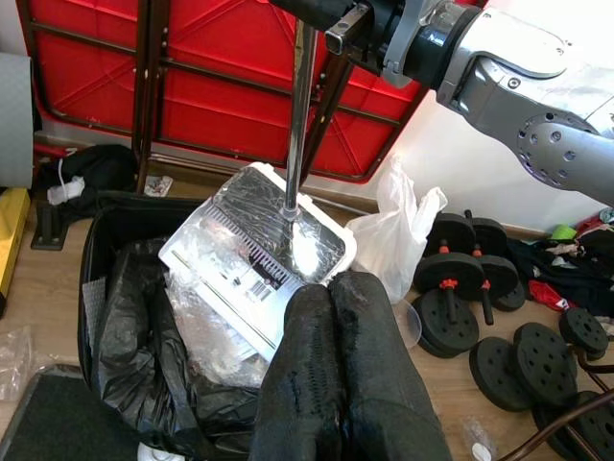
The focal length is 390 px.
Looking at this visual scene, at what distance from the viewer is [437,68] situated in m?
0.238

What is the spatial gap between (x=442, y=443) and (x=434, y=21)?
8.98 inches

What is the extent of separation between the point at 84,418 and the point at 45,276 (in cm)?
34.2

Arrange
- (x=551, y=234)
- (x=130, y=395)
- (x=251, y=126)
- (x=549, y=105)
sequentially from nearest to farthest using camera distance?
1. (x=549, y=105)
2. (x=130, y=395)
3. (x=251, y=126)
4. (x=551, y=234)

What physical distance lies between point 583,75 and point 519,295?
4.350 ft

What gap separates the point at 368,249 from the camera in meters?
1.137

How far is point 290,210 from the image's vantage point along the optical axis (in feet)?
2.167

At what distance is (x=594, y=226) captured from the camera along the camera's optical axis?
1.513 meters

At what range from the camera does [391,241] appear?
111.4 cm

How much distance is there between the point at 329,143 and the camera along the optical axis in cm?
103.5

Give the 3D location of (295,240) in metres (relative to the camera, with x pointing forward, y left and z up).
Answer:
(0.679, 0.028, -0.020)

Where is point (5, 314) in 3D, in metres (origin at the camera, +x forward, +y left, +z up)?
(0.815, 0.646, -0.180)

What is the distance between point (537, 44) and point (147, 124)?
0.825 m

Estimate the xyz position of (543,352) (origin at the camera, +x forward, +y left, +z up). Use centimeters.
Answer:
(117.7, -70.6, -37.7)

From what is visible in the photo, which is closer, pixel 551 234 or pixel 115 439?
pixel 115 439

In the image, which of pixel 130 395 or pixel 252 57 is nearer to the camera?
pixel 130 395

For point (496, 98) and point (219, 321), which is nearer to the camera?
point (496, 98)

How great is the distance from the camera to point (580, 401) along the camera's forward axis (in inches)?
41.97

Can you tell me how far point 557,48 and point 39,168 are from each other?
1123 mm

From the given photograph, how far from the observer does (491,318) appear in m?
1.144

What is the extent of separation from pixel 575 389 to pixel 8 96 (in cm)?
155.5

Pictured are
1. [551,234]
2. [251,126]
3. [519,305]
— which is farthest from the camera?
[551,234]

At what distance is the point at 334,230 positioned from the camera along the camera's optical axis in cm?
68.5
